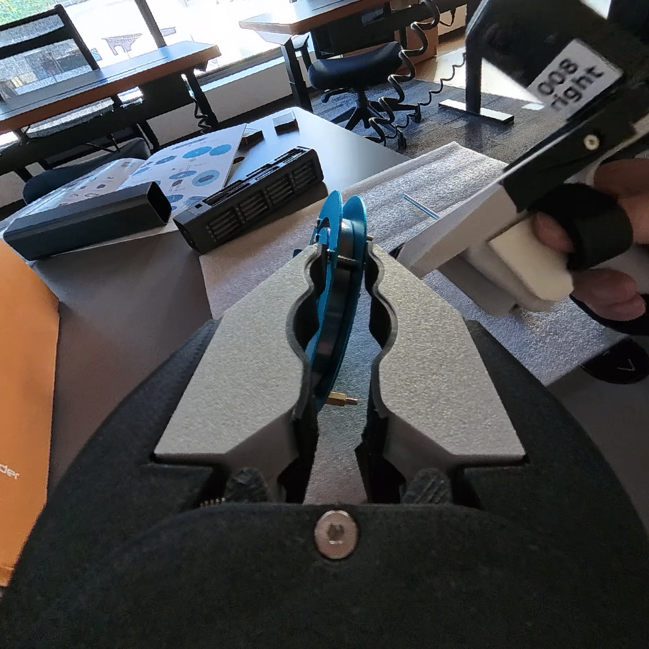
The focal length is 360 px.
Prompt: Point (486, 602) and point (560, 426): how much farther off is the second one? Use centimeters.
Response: 2.1 centimetres

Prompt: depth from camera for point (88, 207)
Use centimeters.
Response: 42.9 centimetres

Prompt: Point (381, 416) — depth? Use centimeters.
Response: 7.3 centimetres

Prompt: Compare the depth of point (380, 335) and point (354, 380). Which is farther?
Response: point (354, 380)

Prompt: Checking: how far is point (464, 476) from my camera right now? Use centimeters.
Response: 6.3 centimetres

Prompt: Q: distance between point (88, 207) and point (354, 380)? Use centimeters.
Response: 39.6 centimetres

